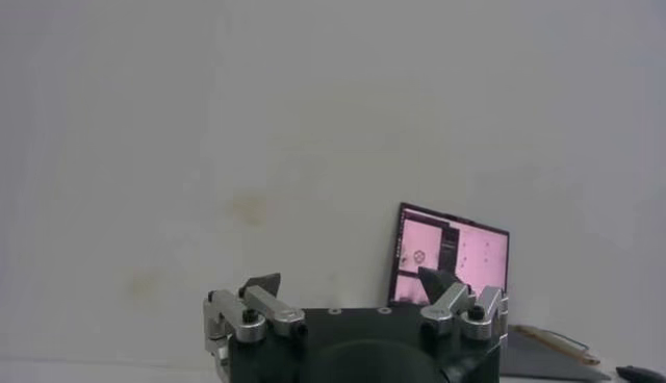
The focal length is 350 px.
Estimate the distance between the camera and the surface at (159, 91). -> About 63.2 cm.
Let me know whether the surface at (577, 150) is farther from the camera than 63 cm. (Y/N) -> Y.
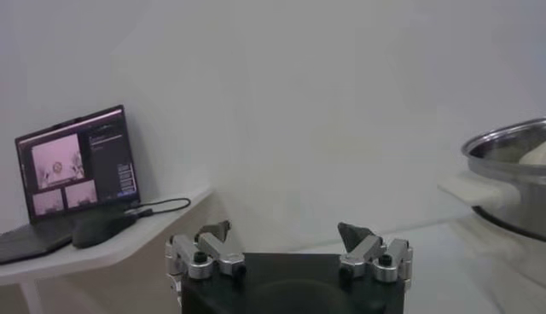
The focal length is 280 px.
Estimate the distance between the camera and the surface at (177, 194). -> About 72.6 cm.
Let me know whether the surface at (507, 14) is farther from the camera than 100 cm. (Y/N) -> N.
